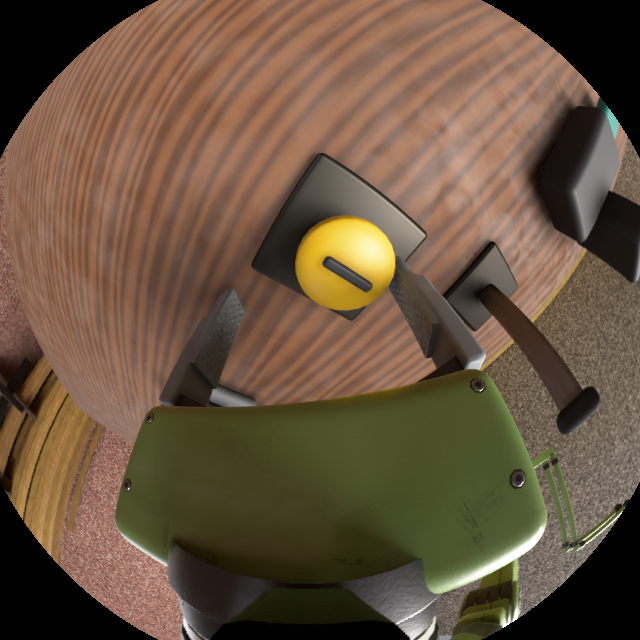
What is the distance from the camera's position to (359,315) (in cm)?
17.5

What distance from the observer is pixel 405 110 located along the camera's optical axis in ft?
0.26

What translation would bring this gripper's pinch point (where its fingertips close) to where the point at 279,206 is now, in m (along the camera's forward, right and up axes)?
(-0.022, -0.019, 0.048)

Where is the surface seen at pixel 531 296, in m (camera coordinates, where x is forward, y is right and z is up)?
(0.162, 0.242, 0.027)

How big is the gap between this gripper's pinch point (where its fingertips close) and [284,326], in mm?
52

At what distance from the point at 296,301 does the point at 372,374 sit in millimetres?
119

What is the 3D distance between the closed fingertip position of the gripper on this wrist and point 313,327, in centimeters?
4.8

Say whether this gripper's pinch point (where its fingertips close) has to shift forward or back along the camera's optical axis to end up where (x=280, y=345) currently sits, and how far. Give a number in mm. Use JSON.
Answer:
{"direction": "forward", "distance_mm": 50}

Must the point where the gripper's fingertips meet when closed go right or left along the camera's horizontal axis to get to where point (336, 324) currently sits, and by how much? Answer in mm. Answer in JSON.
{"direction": "right", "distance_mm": 21}

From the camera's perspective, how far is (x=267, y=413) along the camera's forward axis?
1.88 inches

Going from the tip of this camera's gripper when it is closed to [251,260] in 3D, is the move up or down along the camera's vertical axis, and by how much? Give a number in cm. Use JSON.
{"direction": "up", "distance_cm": 1.9}

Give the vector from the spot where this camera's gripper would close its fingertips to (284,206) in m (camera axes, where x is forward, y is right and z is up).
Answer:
(-0.028, -0.014, 0.045)

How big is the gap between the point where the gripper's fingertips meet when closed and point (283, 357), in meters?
0.09

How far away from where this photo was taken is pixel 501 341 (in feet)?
0.67

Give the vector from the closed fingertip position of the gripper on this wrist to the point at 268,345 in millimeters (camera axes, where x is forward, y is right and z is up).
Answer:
(50, -41, -47)

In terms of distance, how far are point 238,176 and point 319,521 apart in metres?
0.16

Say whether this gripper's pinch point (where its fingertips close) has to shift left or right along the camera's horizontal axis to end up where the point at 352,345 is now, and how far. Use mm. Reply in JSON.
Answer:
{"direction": "right", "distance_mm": 37}

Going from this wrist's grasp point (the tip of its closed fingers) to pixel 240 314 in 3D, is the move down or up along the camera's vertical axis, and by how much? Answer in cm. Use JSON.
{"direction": "down", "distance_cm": 1.9}

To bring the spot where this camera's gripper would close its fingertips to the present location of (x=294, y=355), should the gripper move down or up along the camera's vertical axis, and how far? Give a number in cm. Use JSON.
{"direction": "down", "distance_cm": 5.7}

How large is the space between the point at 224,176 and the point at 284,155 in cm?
4.0
